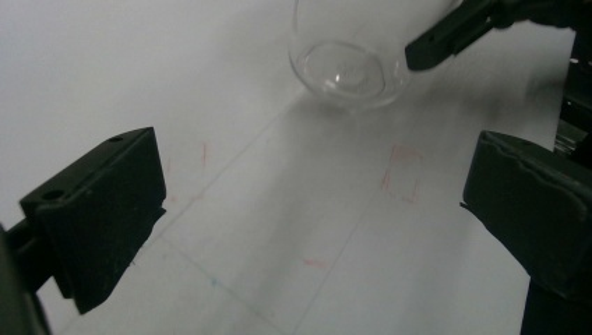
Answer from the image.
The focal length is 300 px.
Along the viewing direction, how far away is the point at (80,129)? 208 millimeters
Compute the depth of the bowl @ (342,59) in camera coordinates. 283 millimeters
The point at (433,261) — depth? 190 millimeters
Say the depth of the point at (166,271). 167 millimeters
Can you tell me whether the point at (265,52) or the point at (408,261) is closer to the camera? the point at (408,261)
